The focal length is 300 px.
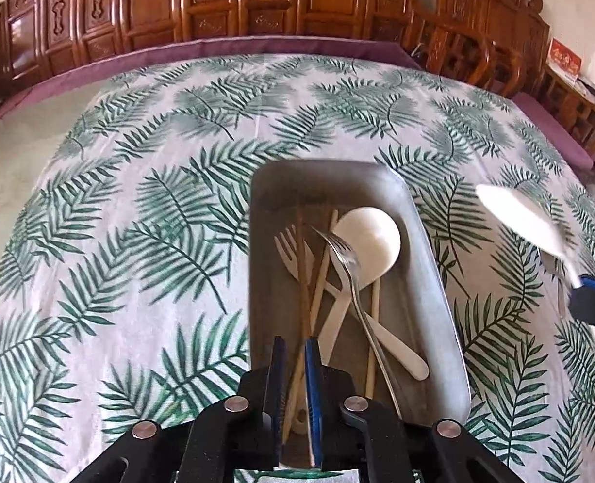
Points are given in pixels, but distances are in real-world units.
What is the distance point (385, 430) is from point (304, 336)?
134 mm

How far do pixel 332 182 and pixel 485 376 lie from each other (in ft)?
0.68

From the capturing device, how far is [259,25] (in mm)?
937

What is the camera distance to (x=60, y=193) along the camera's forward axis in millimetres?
270

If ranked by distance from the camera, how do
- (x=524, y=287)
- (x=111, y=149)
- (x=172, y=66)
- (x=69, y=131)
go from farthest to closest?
(x=172, y=66) > (x=69, y=131) > (x=111, y=149) > (x=524, y=287)

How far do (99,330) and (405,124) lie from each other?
435 millimetres

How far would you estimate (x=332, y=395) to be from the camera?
0.261 feet

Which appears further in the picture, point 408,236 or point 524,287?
point 524,287

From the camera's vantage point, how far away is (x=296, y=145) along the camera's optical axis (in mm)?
328

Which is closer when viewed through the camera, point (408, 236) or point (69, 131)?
point (408, 236)

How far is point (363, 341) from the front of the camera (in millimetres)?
197

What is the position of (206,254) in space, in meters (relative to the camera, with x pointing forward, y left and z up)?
(0.236, 0.074, -0.010)

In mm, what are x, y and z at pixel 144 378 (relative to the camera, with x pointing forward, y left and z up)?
(172, 107, -93)

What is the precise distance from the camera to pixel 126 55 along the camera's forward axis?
33.88 inches

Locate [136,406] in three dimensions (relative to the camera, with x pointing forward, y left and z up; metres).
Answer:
(0.160, 0.111, -0.110)

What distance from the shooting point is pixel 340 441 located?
0.210ft

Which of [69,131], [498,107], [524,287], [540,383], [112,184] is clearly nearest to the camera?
[540,383]

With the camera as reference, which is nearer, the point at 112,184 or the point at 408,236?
the point at 408,236

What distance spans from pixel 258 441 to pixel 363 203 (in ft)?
0.74

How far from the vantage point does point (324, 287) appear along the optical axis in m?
0.22

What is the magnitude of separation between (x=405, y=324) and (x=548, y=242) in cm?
12.7

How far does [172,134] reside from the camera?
333 millimetres

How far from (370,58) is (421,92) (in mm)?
506
